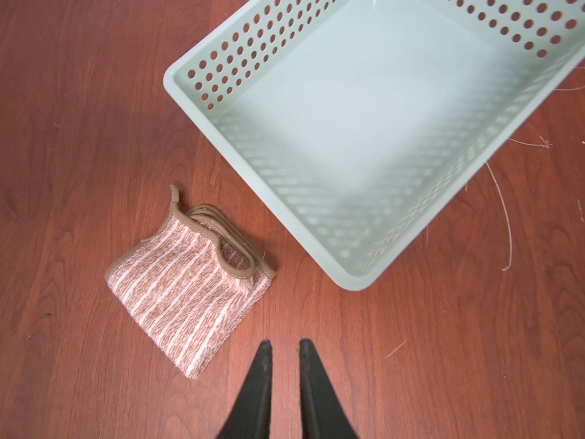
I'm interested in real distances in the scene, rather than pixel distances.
Tell me how far it is between the point at (x=566, y=257) and the point at (x=76, y=332). Reply in plain English. -> A straight line from the point at (x=566, y=257) to the point at (x=76, y=332) would be 0.512 m long.
Is the gap between the camera and the point at (x=204, y=281) smaller than 0.4 m? -> yes
Let me know the depth of the point at (x=165, y=356). Reply in plain English. -> Along the camera's viewing axis, the point at (x=165, y=356) is 0.257 m out.
So how far is the point at (x=511, y=140) from the point at (x=165, y=356)? Reply in plain English. -> The real-world distance between the point at (x=511, y=140) and the point at (x=165, y=356) is approximately 0.434 m.
Who's closer to the camera, the point at (x=42, y=119) or the point at (x=511, y=140)? Reply in plain English. -> Of the point at (x=42, y=119) and the point at (x=511, y=140), the one in front from the camera's view is the point at (x=511, y=140).
the depth at the point at (x=566, y=257)? Reply in plain English. -> The distance between the lens and the point at (x=566, y=257) is 0.239 m.
From where this photo was taken, how far away is the point at (x=76, y=332)? Reply in plain English. -> The range from the camera to the point at (x=76, y=332) is 0.272 m.
